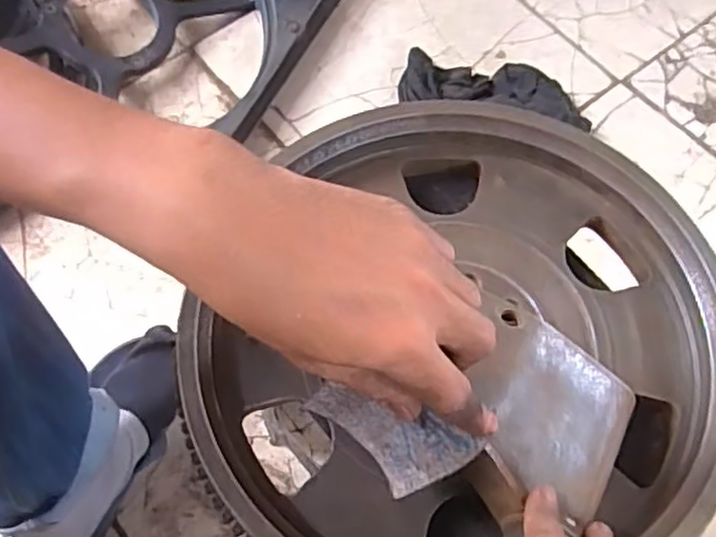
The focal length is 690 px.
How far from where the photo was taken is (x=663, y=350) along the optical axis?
0.402m

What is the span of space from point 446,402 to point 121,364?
0.505 meters

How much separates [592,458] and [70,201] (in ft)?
0.883

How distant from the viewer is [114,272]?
30.62 inches

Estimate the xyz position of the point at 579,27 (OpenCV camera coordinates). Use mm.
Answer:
(302, -326, 971)

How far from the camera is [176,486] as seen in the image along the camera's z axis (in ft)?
2.182

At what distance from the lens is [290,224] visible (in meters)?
0.240

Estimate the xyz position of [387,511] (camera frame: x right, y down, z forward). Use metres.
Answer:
(0.016, 0.130, 0.356)

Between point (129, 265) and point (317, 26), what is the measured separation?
1.317 feet

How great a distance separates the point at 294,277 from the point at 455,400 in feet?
0.284

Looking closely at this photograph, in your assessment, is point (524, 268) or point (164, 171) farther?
point (524, 268)

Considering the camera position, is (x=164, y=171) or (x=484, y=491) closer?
(x=164, y=171)

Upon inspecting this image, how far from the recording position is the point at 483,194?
0.452m

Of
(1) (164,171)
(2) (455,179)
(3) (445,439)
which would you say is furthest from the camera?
(2) (455,179)

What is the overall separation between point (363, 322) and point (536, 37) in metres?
0.823

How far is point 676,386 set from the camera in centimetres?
39.2

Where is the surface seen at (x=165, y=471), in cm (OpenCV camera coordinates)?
(-19.3, 20.3, 67.0)

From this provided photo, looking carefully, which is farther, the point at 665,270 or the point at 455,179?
the point at 455,179

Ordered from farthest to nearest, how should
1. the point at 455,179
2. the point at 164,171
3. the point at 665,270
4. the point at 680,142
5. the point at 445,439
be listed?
the point at 680,142 → the point at 455,179 → the point at 665,270 → the point at 445,439 → the point at 164,171

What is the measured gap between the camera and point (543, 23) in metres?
0.973

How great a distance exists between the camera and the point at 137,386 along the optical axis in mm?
664

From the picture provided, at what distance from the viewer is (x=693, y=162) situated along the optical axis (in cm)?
85.2

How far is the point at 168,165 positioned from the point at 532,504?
0.213 m
